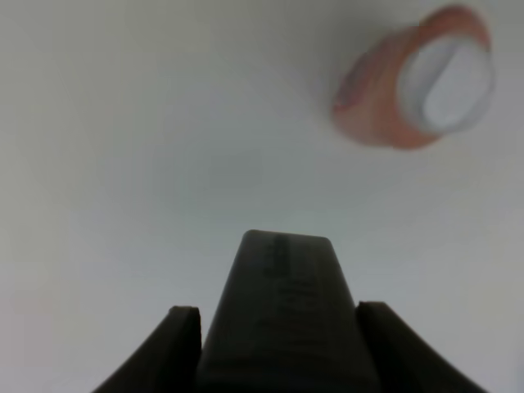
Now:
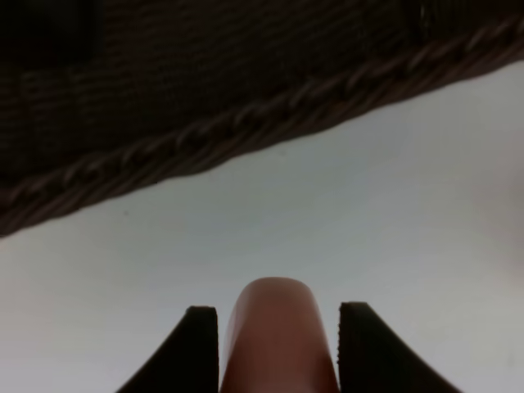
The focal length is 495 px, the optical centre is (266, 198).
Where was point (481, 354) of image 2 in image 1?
out of view
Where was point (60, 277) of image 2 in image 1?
[183, 29]
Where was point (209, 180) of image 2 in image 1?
out of view
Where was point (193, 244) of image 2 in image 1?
[322, 26]
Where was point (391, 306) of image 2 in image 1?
[495, 129]
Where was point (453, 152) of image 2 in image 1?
out of view
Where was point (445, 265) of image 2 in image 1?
out of view
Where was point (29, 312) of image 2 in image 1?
[145, 58]
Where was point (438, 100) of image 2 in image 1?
out of view
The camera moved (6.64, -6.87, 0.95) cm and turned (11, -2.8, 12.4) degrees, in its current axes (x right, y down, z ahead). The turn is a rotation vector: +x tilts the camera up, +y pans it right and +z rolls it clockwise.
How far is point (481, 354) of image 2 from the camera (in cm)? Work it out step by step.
Same point in image 1: out of view, so can't triangulate
Depth: about 25.6 cm
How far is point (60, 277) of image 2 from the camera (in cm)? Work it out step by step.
Same point in image 1: (183, 29)
Lens distortion: small
With the camera's turn undone = (183, 29) rotated by (-11, 2.8, -12.4) degrees = (188, 148)
Parallax in y = 148 - 277 = -129 px
Pixels from centre = 148 - 198 = -50 px
Depth = (focal length * move down - pixels from centre * move ahead) / parallax = (495 * (-6.87) - (-50) * 0.95) / (-129) = (-3400.65 - (-47.5)) / (-129) = -3353.15 / (-129) = 26.0 cm
